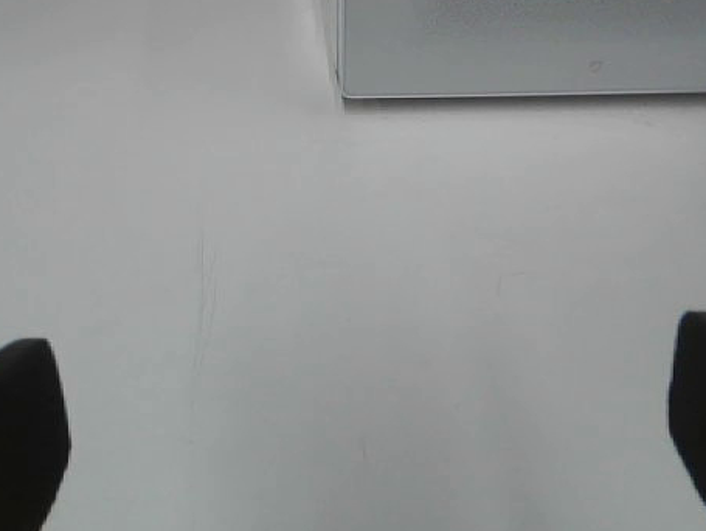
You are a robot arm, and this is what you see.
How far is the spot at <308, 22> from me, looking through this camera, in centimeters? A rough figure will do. Roughly 59 centimetres
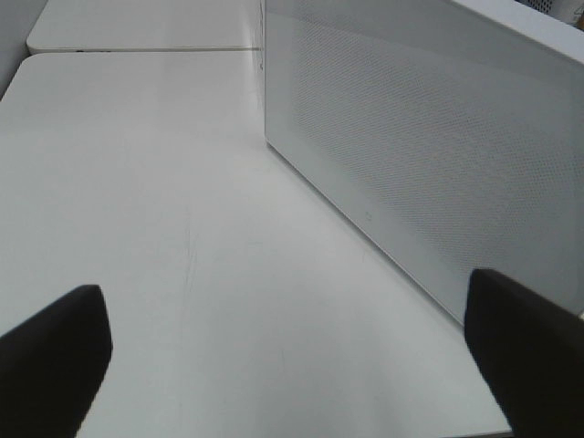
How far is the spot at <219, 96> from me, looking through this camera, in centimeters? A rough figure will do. Roughly 62 centimetres
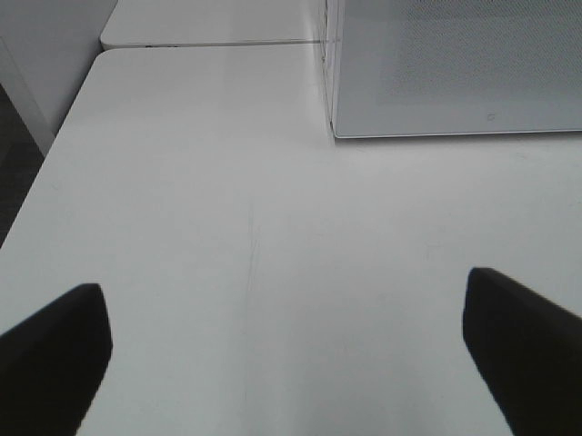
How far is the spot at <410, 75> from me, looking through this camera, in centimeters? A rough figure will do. Roughly 46 centimetres
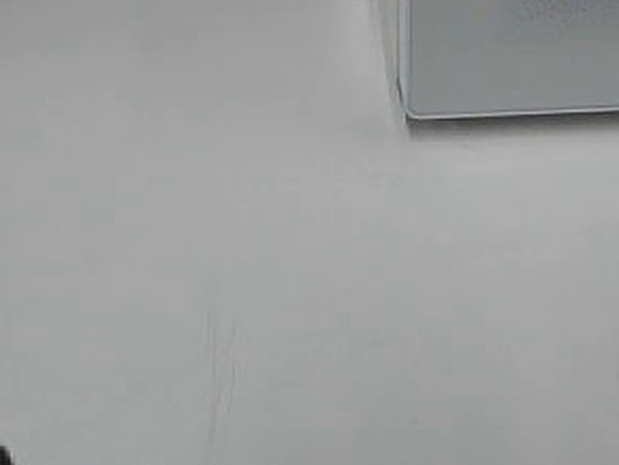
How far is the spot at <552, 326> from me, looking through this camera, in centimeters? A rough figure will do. Roughly 45 centimetres
